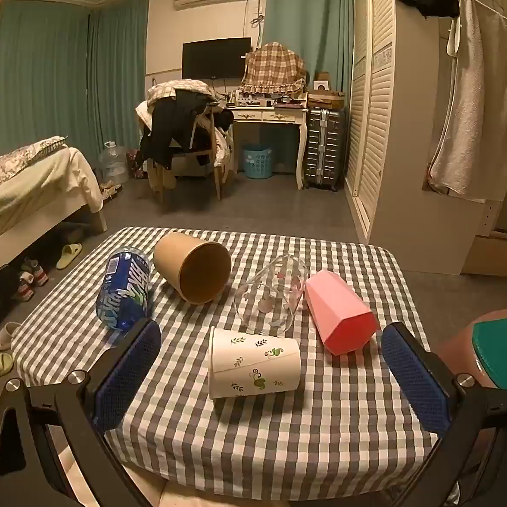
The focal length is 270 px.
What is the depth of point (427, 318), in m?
1.004
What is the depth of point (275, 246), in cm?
48.2
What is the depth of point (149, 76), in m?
2.405
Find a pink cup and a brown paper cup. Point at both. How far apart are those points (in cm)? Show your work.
Pink cup: pixel (345, 324), depth ≈ 25.8 cm
Brown paper cup: pixel (197, 265), depth ≈ 38.3 cm
Offset across the image ≈ 19.3 cm
Depth offset = 38.3 − 25.8 = 12.5 cm
Distance = √(offset across the image² + depth offset²) = √(19.3² + 12.5²) = 23.0 cm
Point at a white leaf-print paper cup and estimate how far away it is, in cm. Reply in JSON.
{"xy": [247, 365], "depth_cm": 20.9}
